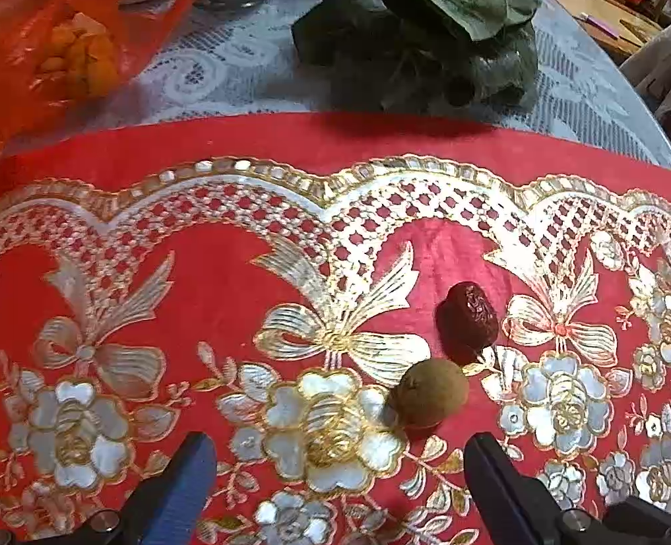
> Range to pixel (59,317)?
0.152 meters
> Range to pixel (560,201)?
0.208 meters
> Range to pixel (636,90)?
0.813 meters
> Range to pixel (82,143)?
0.201 meters
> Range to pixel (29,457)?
0.122 meters
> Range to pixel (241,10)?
0.295 meters
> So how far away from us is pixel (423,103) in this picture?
0.229 meters
